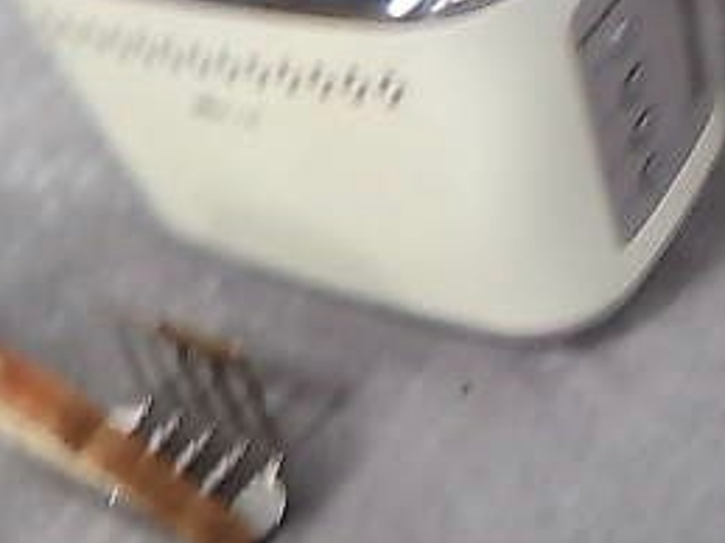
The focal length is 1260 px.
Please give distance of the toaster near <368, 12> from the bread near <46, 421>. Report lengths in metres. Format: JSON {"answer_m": 0.157}
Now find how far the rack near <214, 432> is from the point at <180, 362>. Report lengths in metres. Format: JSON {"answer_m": 0.046}
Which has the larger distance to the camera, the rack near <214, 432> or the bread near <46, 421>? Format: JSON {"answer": "rack"}
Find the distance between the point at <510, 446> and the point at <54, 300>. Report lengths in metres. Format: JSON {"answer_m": 0.251}
